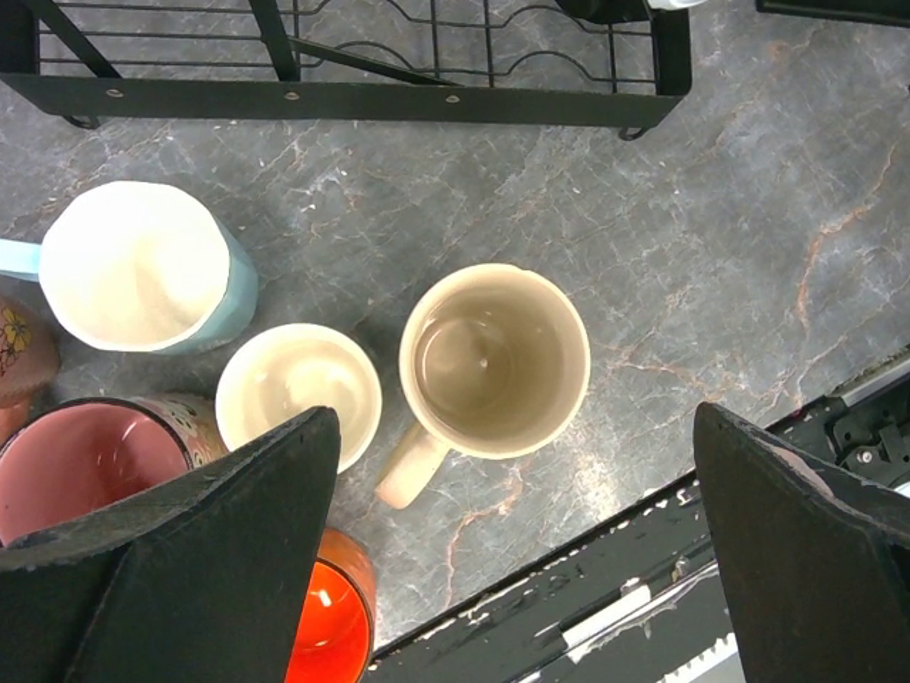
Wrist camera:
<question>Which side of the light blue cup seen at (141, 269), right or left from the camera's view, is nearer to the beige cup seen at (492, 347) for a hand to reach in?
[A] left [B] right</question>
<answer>B</answer>
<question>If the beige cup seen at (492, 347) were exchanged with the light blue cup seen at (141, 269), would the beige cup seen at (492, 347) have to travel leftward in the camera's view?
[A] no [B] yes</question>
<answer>B</answer>
